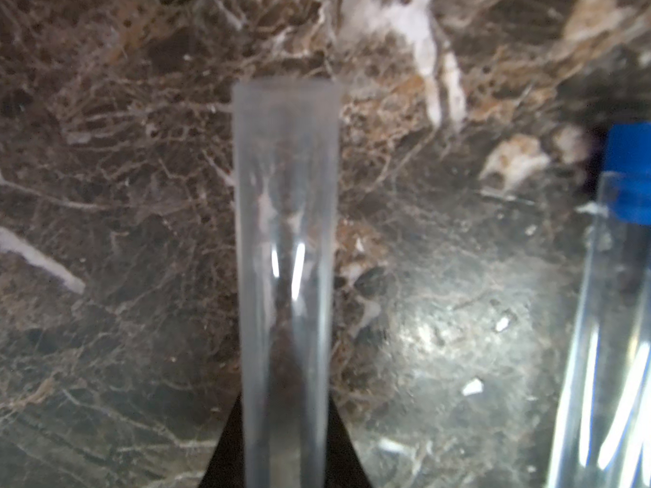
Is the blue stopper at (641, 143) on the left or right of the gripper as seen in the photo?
Right.
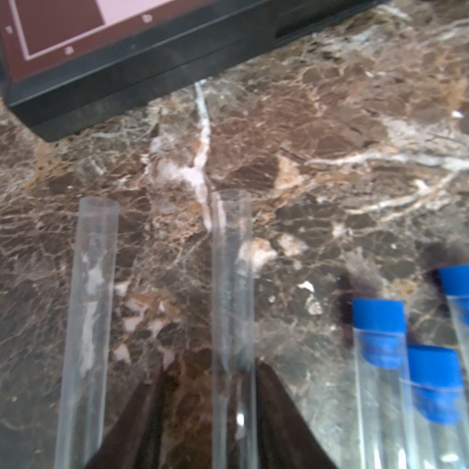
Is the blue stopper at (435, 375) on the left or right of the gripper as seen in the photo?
Right.
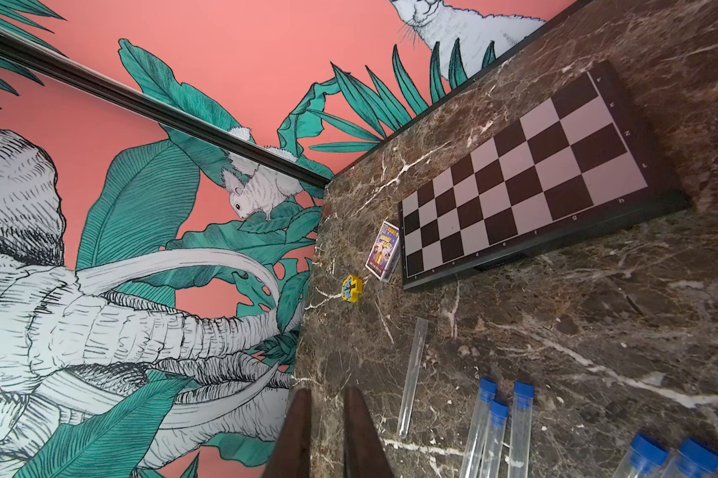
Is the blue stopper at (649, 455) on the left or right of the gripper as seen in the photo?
Right.
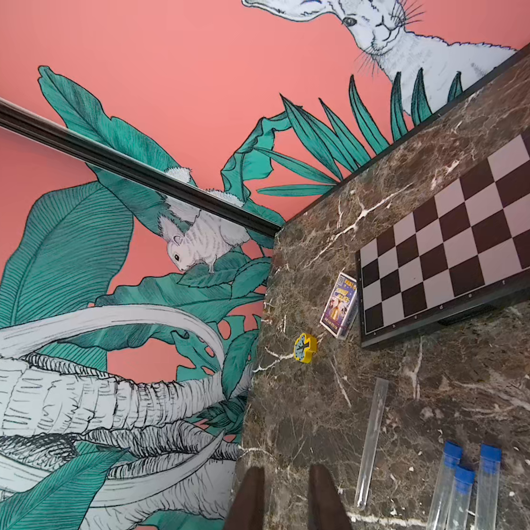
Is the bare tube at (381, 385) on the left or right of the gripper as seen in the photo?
Right.
